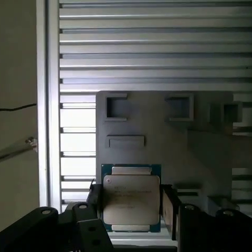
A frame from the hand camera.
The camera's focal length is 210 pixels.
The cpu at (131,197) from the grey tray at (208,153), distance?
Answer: My estimate is 128 millimetres.
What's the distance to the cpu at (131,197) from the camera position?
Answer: Estimated at 155 millimetres.
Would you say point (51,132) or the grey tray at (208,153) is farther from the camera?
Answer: I think point (51,132).
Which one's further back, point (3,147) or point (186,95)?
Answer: Point (3,147), it's more distant.
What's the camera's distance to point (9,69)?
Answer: I'd say 1138 millimetres.
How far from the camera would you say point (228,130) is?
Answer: Around 337 millimetres.
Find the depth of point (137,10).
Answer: Around 330 millimetres.
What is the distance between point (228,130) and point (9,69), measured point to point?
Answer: Best guess: 1193 millimetres.
